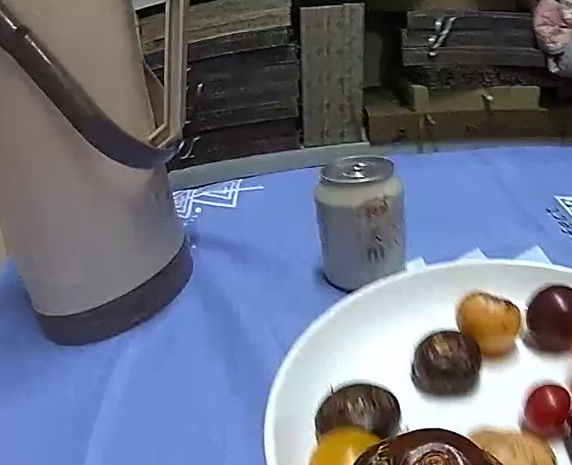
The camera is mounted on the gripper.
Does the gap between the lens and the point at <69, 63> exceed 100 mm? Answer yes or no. yes
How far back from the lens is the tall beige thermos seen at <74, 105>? I'd estimate 320 mm.
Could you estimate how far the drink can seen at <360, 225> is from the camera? Roughly 354 mm.
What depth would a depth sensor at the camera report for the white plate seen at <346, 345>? I'd say 293 mm.
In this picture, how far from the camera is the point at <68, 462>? It's about 284 mm away.
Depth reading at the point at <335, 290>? The camera is 388 mm from the point at <335, 290>.
